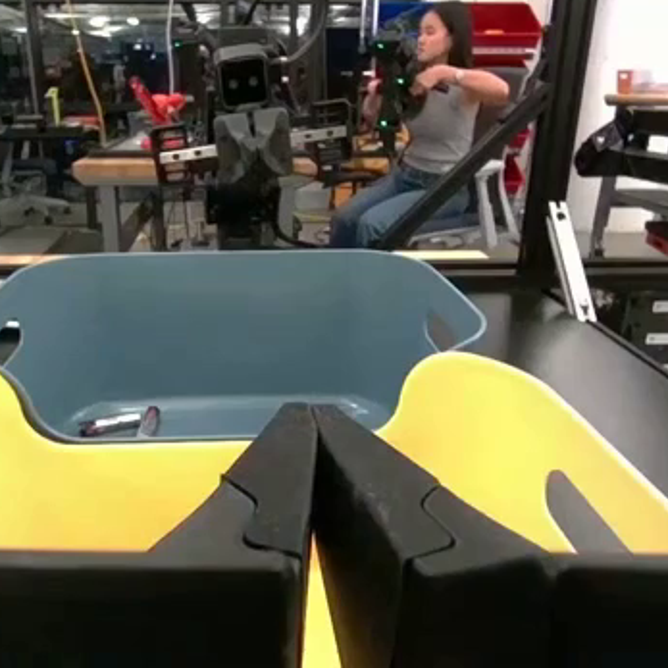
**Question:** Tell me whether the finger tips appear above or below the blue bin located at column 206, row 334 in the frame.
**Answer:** below

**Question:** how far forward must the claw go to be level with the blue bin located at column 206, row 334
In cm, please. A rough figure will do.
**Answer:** 40 cm

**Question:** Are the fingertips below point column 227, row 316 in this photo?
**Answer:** yes

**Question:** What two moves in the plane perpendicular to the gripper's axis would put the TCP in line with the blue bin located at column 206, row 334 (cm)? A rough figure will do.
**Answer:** left: 5 cm and down: 13 cm

